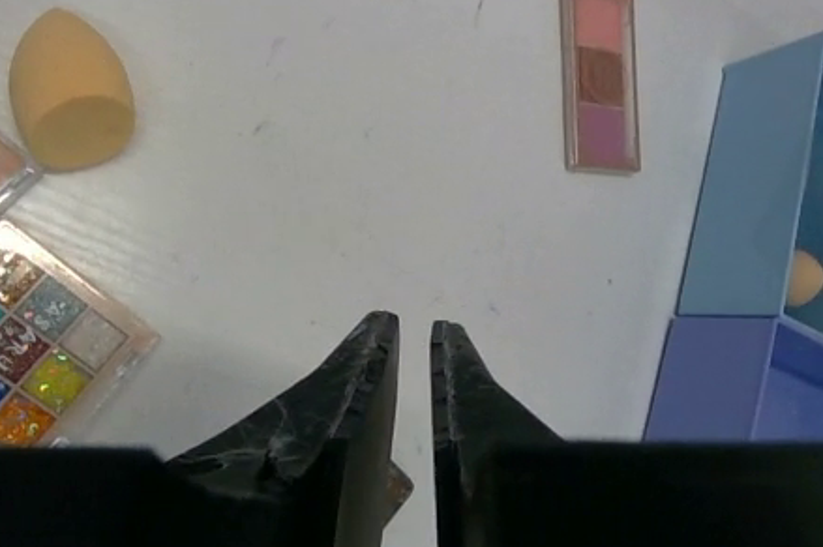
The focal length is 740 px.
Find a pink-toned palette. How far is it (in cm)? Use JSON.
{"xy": [597, 12], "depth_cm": 40.8}
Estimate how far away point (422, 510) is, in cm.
34.4
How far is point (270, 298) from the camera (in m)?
0.315
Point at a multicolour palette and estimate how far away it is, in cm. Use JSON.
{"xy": [14, 349], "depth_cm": 26.0}
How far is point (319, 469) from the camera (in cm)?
7.5
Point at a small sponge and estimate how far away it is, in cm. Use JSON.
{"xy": [68, 85], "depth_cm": 24.8}
